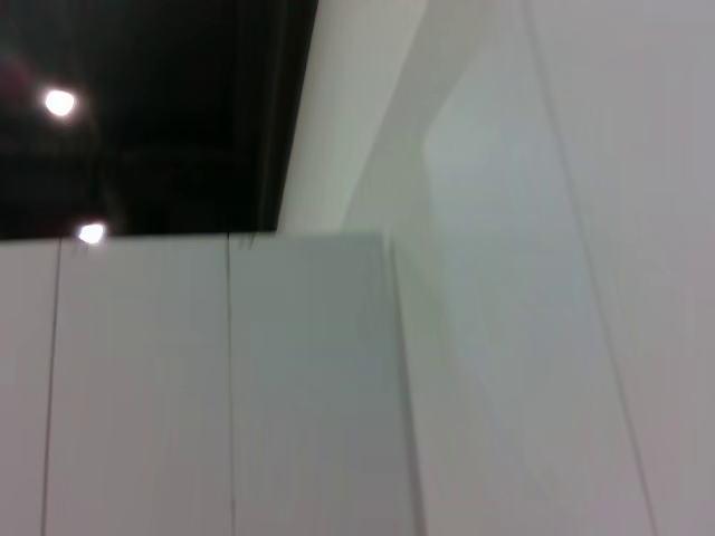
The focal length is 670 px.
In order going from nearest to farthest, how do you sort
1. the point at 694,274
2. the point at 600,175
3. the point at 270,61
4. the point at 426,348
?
the point at 694,274
the point at 600,175
the point at 426,348
the point at 270,61

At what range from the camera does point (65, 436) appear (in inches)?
56.43

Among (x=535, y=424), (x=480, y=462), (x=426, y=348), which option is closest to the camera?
(x=535, y=424)

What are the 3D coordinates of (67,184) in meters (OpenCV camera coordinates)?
(-2.139, -0.619, 4.907)

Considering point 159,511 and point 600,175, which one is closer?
point 600,175

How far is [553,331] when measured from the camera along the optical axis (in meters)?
0.769

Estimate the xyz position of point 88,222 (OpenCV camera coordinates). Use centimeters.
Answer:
(-210.6, -36.6, 519.5)

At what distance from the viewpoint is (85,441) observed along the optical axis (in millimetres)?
1434

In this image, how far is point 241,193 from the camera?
15.948ft

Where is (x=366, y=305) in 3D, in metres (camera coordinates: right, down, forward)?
(0.005, 0.082, 1.580)

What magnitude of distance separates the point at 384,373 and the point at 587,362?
0.852m

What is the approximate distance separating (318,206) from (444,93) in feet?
4.764

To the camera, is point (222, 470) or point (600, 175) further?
point (222, 470)

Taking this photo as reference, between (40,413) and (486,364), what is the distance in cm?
100.5

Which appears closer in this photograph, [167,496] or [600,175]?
[600,175]

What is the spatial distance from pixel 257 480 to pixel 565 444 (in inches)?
33.52

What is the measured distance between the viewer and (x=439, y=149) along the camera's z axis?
109.6 cm

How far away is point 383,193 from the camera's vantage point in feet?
5.476

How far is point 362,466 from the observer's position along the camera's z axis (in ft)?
4.775

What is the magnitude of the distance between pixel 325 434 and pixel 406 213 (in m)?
0.514

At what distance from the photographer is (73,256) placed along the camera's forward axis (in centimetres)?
157.3

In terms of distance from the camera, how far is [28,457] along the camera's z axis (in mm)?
1412

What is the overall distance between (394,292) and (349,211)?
564mm
